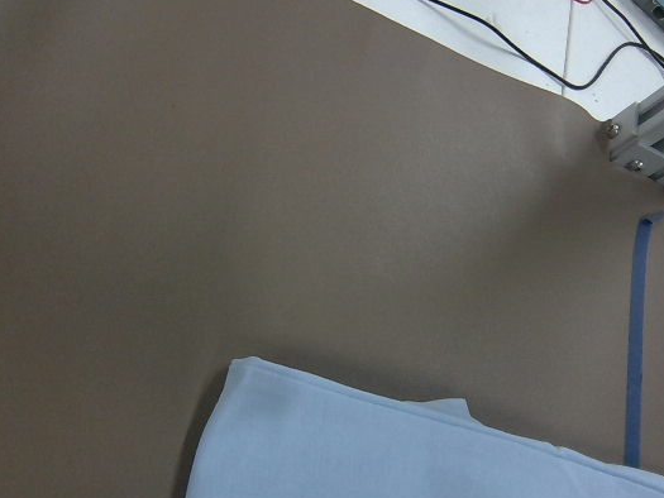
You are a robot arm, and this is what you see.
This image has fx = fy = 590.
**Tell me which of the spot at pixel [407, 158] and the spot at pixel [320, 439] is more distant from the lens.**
The spot at pixel [407, 158]

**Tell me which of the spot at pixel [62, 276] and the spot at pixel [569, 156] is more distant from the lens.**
The spot at pixel [569, 156]

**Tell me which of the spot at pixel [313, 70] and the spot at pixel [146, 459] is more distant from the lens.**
The spot at pixel [313, 70]

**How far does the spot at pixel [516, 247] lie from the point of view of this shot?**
321mm

